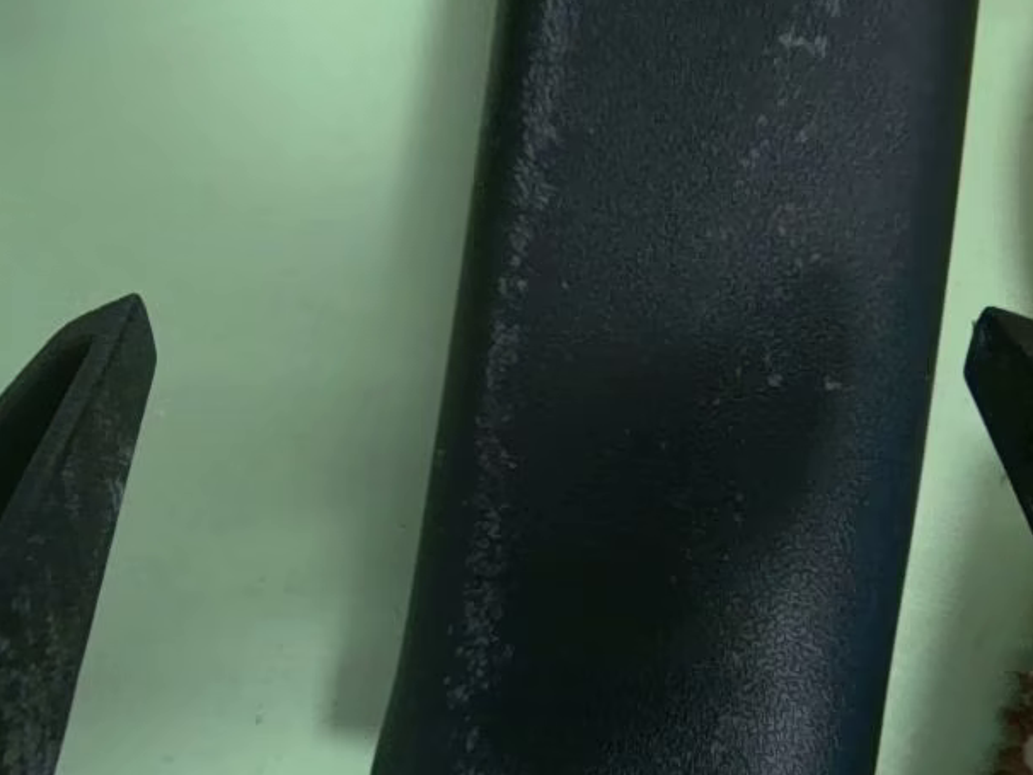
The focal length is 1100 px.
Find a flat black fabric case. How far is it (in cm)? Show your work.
Position in the image: (694, 343)
Edges: (460, 295), (934, 362)
Size in pixels = √((934 − 460)² + (362 − 295)²) = 479 px
Real size ≈ 6.7 cm
Distance = focal length × real size / size in pixels = 1100 × 6.7 / 479 = 15.4 cm
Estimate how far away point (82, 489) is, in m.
0.097
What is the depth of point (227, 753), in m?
0.183
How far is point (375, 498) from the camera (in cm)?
18.5
